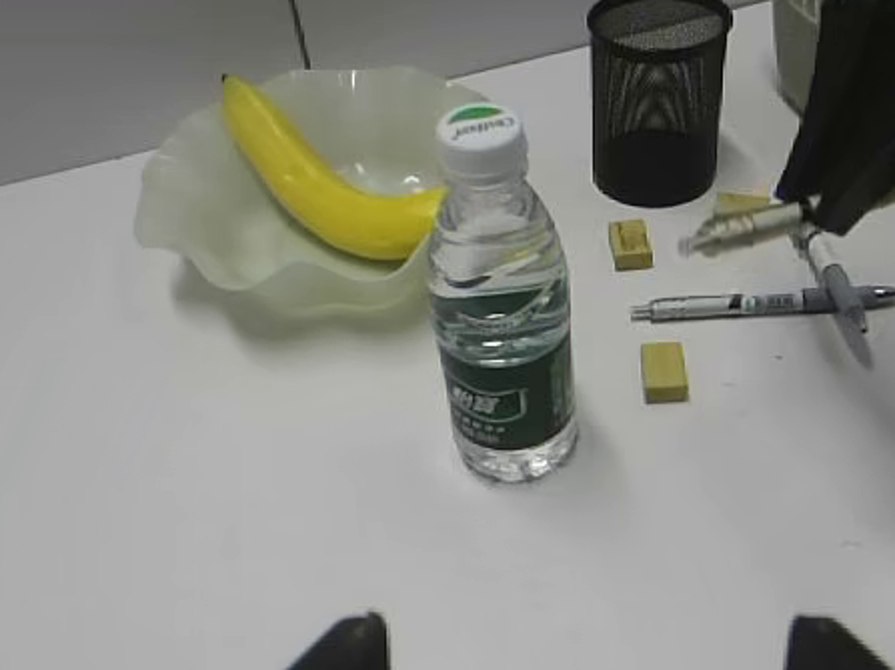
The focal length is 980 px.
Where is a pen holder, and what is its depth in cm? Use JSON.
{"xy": [659, 91], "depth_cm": 54.5}
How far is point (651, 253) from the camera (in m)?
0.553
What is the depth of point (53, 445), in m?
0.485
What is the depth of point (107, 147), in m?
0.653
